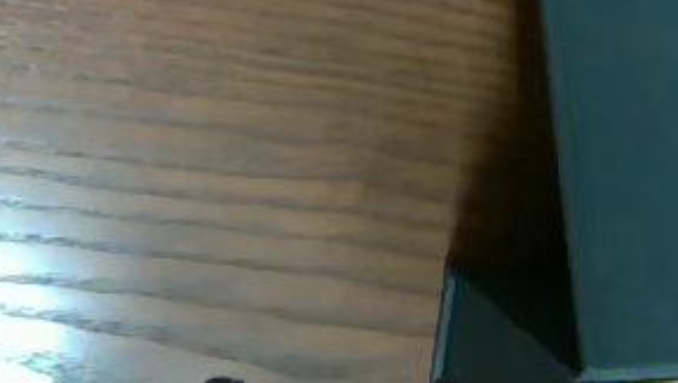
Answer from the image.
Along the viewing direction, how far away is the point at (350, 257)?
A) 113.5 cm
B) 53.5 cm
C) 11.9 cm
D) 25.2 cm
D
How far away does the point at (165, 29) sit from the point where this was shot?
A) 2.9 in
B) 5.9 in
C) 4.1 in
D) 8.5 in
D
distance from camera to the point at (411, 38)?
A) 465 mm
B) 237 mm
B
